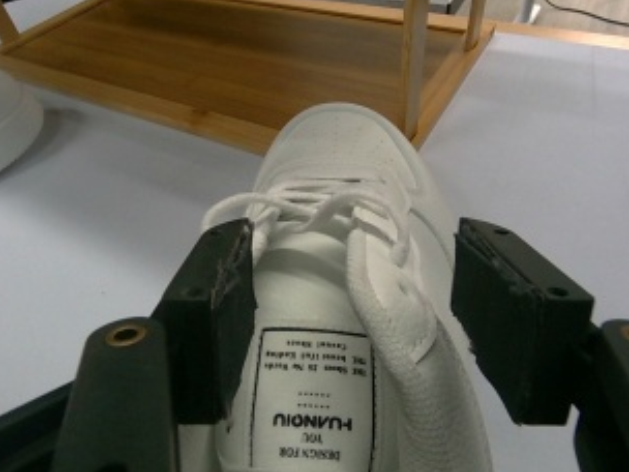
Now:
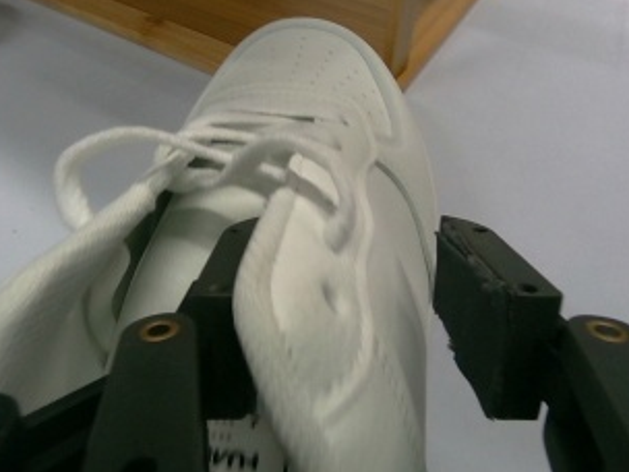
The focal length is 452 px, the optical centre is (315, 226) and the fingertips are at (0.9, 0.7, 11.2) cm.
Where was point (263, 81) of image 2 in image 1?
[312, 155]
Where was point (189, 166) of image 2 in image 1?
[277, 219]
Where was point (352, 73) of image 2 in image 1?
[379, 143]
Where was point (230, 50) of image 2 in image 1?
[275, 132]
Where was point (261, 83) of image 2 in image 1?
[311, 156]
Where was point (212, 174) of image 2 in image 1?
[298, 224]
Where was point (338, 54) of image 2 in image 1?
[366, 129]
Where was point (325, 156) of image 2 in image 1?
[375, 205]
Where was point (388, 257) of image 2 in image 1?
[430, 276]
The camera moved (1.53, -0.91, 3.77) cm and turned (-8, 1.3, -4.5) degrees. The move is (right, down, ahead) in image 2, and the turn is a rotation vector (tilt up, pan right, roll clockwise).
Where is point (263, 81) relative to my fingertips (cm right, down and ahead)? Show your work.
In image 1: (312, 155)
Lens distortion: small
With the camera's turn undone = (312, 155) rotated by (8, -1.3, 4.5) degrees = (310, 88)
Parallax in x = 310 - 263 = 47 px
Pixels from centre = 310 - 315 = -5 px
Depth = (focal length * move right - pixels from centre * move ahead) / parallax = (452 * 1.53 - (-5) * 3.77) / 47 = (691.56 - (-18.85)) / 47 = 710.41 / 47 = 15.1 cm
Right of the camera = (x - centre x) * depth / focal length = (263 - 315) * 15.1 / 452 = -1.7 cm
Down from the camera = (y - centre y) * depth / focal length = (81 - 226) * 15.1 / 452 = -4.8 cm
From the fingertips = (right, down, depth) - fingertips = (-1.7, -4.8, 15.1) - (0.9, 0.7, 11.2) = (-2.6, -5.5, 3.9) cm
Would the fingertips close on that exact spot? no
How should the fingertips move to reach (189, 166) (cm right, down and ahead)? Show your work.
In image 1: (277, 219)
Lens distortion: small
With the camera's turn undone = (277, 219) rotated by (8, -1.3, 4.5) degrees = (269, 152)
Parallax in x = 269 - 189 = 80 px
Pixels from centre = 269 - 315 = -46 px
Depth = (focal length * move right - pixels from centre * move ahead) / parallax = (452 * 1.53 - (-46) * 3.77) / 80 = (691.56 - (-173.42)) / 80 = 864.98 / 80 = 10.8 cm
Right of the camera = (x - centre x) * depth / focal length = (189 - 315) * 10.8 / 452 = -3.0 cm
Down from the camera = (y - centre y) * depth / focal length = (166 - 226) * 10.8 / 452 = -1.4 cm
From the fingertips = (right, down, depth) - fingertips = (-3.0, -1.4, 10.8) - (0.9, 0.7, 11.2) = (-3.9, -2.1, -0.4) cm
Would the fingertips close on that exact spot? no
